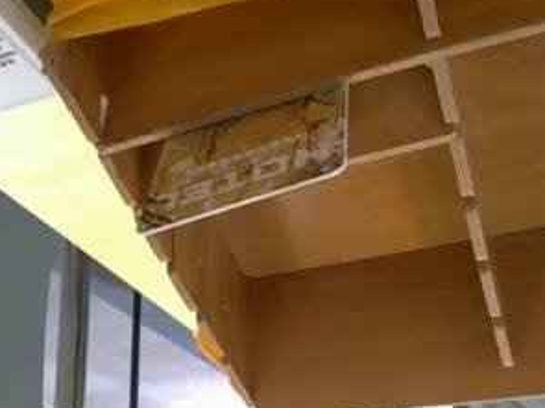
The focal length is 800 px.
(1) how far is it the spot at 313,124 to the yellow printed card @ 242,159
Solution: ~0.019m
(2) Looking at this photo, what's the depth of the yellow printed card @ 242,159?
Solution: ~0.205m
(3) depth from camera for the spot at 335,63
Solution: ~0.217m
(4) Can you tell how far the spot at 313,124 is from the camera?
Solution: ~0.206m
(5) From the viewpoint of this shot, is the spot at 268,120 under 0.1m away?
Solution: no
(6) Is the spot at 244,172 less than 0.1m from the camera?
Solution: no
